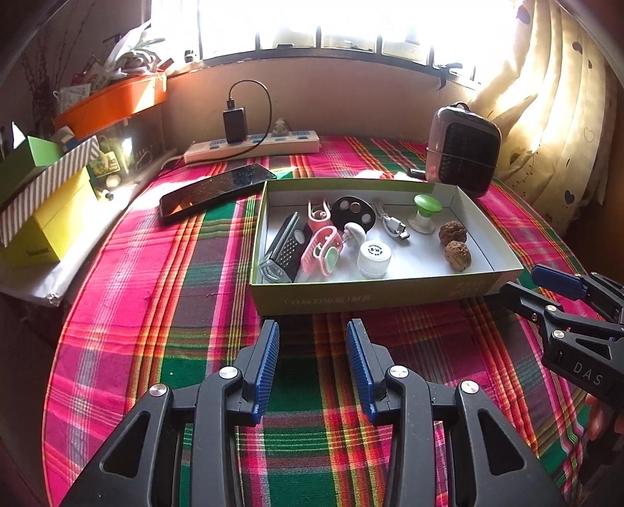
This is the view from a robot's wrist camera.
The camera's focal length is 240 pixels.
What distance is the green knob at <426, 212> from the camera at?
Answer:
~9.0 inches
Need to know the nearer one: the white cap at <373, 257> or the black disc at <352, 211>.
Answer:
the white cap
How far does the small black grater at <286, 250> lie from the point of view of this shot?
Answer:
~7.1 inches
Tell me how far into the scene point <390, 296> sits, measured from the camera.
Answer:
~6.4 inches
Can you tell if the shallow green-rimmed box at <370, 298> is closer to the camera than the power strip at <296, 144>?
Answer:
yes
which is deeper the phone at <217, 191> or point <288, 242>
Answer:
the phone at <217, 191>
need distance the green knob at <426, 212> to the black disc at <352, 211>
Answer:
~3.2 inches
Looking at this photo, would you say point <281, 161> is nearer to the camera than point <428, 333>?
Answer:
no
